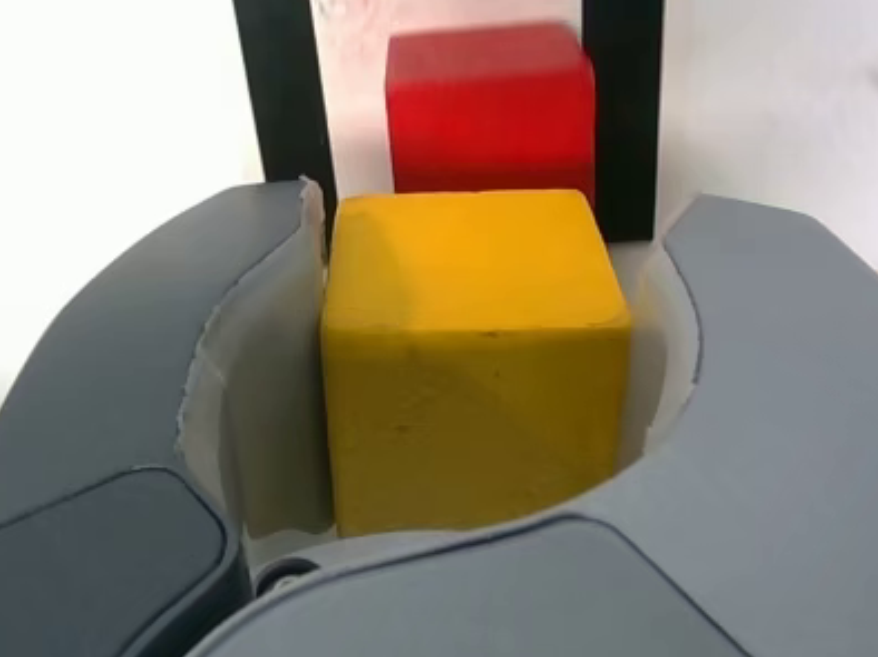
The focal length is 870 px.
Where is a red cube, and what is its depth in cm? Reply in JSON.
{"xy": [489, 103], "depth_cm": 16.9}
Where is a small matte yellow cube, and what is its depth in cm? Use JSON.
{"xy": [513, 397], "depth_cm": 11.5}
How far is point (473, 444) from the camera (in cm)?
11.9
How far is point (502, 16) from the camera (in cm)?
19.9
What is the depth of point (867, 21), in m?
0.19
